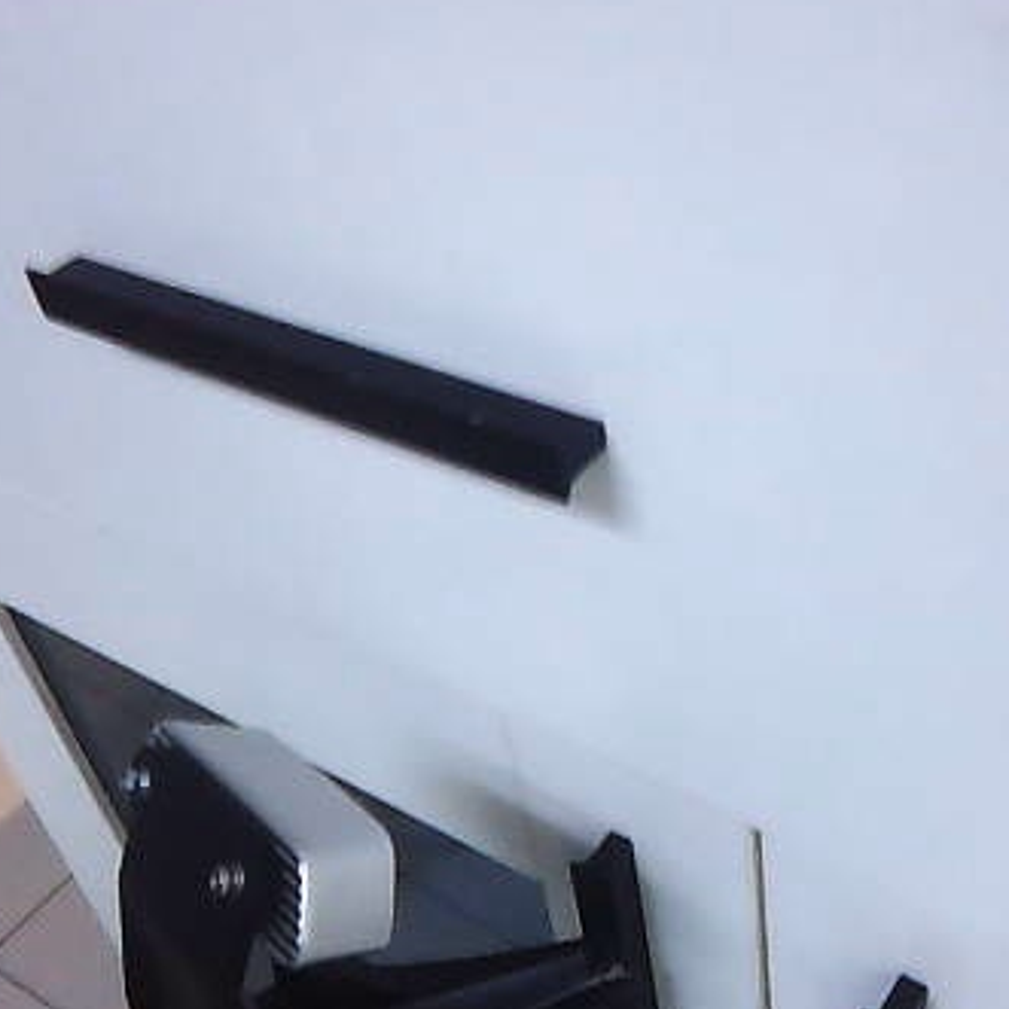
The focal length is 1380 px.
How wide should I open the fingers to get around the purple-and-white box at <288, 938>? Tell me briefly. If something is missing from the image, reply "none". none
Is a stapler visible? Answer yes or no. No
